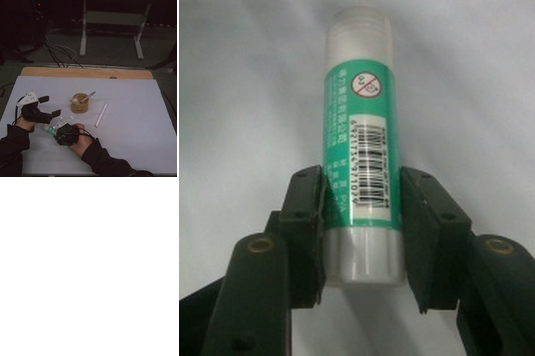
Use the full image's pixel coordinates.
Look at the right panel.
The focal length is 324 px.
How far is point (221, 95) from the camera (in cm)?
15.6
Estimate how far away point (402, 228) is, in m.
0.082
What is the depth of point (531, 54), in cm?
16.7
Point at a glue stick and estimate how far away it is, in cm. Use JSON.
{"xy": [363, 112], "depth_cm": 8.7}
